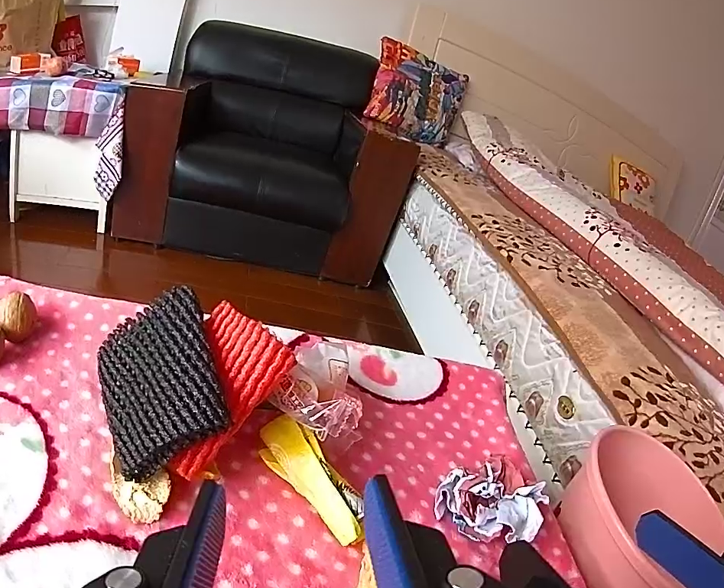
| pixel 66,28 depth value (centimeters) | 150.5 |
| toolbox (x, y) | Toolbox not found |
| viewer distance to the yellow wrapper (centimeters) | 26.8 |
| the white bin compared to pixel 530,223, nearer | No white bin visible |
